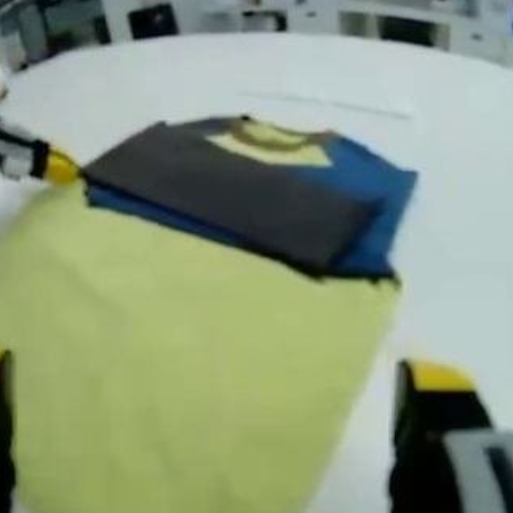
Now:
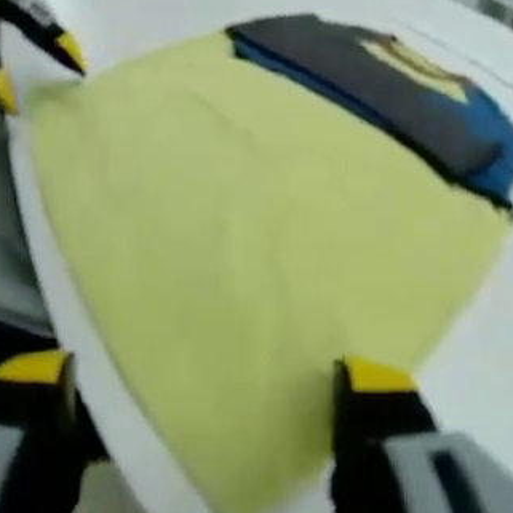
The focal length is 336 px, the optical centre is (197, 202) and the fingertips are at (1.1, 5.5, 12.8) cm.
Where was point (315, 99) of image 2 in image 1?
[171, 235]
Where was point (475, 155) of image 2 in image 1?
[342, 234]
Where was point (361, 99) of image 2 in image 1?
[213, 221]
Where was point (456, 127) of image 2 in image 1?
[319, 205]
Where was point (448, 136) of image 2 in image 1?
[310, 224]
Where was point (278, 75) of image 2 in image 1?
[132, 218]
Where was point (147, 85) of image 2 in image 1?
[18, 261]
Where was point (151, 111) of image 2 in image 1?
[22, 295]
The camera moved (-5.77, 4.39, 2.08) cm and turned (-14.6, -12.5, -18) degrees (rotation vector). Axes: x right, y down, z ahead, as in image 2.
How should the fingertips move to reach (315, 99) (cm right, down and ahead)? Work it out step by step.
Match in image 1: (171, 235)
Lens distortion: too large to triangulate
Depth by eye ≈ 25.7 cm
Right of the camera ≈ 9.8 cm
Down from the camera ≈ -8.5 cm
Offset = (right, down, depth) − fingertips = (9.8, -8.5, 25.7) − (1.1, 5.5, 12.8) = (8.7, -14.0, 12.9) cm
Between the fingers? no
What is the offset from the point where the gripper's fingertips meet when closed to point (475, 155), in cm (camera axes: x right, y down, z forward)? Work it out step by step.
Match in image 1: (342, 234)
Lens distortion: too large to triangulate
Depth by eye ≈ 19.0 cm
Right of the camera ≈ 21.4 cm
Down from the camera ≈ -3.6 cm
Offset = (right, down, depth) − fingertips = (21.4, -3.6, 19.0) − (1.1, 5.5, 12.8) = (20.3, -9.1, 6.2) cm
Between the fingers? no
